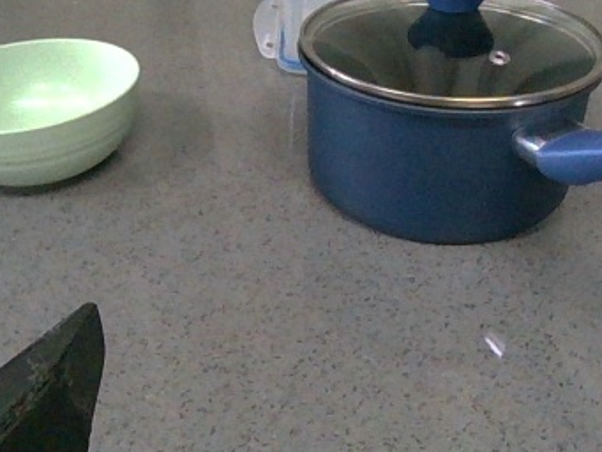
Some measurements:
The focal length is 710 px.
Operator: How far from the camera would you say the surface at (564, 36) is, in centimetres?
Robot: It's about 38.0 centimetres away.
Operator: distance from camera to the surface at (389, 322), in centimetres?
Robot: 33.8 centimetres.
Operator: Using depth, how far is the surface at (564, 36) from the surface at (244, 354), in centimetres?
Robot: Somewhere around 24.4 centimetres.
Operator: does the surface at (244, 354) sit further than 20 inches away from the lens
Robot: no
